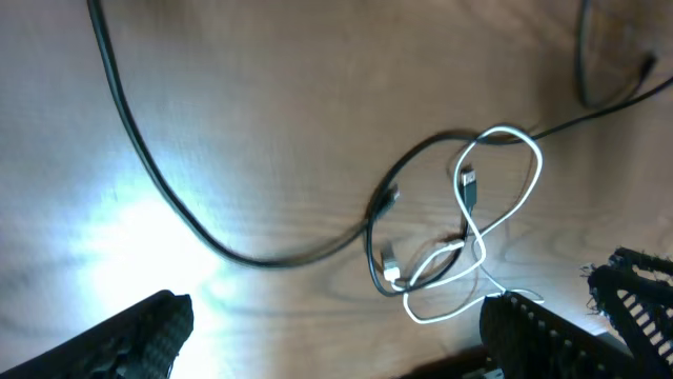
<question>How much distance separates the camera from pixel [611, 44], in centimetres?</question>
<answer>33.1 centimetres</answer>
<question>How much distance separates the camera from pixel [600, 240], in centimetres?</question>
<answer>51.9 centimetres</answer>
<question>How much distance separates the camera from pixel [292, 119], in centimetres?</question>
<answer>21.5 centimetres</answer>
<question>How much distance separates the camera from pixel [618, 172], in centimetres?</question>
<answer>45.2 centimetres</answer>
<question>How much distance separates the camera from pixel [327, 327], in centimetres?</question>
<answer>31.3 centimetres</answer>
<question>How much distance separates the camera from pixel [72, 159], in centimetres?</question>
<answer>17.0 centimetres</answer>
